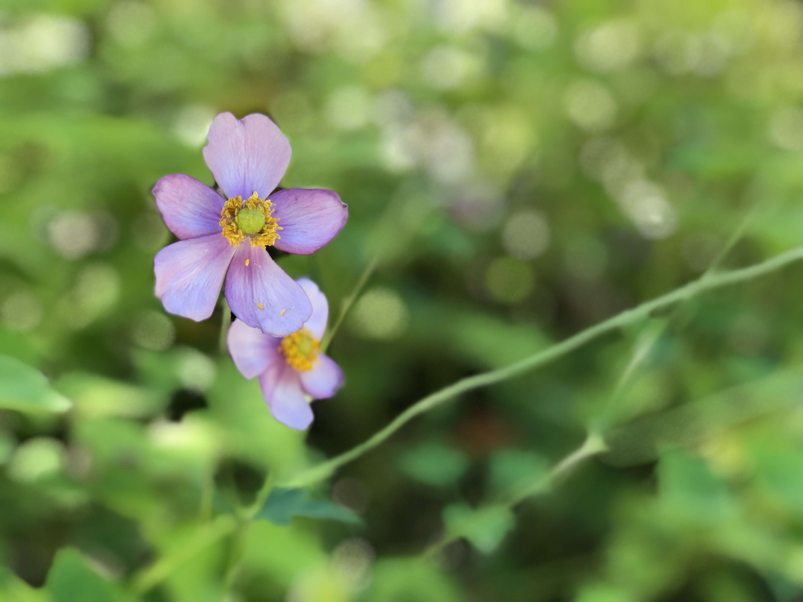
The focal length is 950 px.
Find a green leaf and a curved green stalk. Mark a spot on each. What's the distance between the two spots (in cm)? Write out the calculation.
Green leaf: at (303, 507), depth ≈ 26.3 cm
Curved green stalk: at (349, 303), depth ≈ 27.3 cm
Offset across the image ≈ 5.8 cm
Depth offset = 27.3 - 26.3 = 1.0 cm
Distance = √(offset across the image² + depth offset²) = √(5.8² + 1.0²) = 5.9 cm
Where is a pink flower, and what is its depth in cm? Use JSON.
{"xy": [242, 229], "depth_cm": 26.4}
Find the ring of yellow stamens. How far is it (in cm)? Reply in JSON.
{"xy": [249, 221], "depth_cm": 26.3}
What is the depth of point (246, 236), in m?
0.265
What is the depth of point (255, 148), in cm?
25.1
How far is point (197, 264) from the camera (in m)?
0.253
